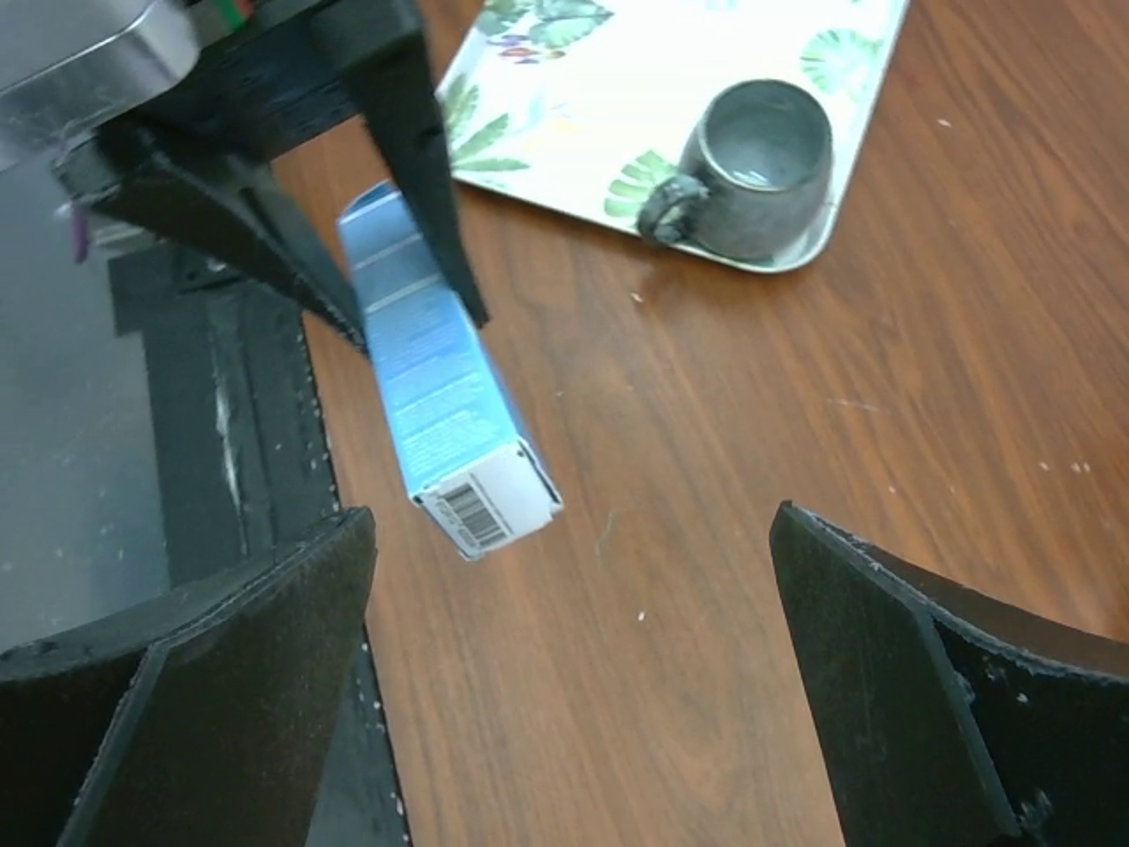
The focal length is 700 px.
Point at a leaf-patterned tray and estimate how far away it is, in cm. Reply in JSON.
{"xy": [574, 97], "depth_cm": 52.9}
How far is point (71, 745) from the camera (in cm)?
6.0
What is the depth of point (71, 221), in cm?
51.3
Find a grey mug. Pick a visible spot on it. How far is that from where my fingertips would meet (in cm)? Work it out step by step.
Where the fingertips would meet: at (572, 518), depth ≈ 14.9 cm
Grey mug: at (747, 193), depth ≈ 40.2 cm
Forward = object depth - fingertip depth = 40.2 - 14.9 = 25.3 cm
Right of the fingertips ≈ 9.9 cm
Down from the fingertips ≈ -15.8 cm
Total distance = √(forward² + right² + down²) = √(25.3² + 9.9² + (-15.8)²) = 31.4 cm
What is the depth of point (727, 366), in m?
0.463
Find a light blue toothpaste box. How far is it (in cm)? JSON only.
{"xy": [471, 468], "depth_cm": 17.8}
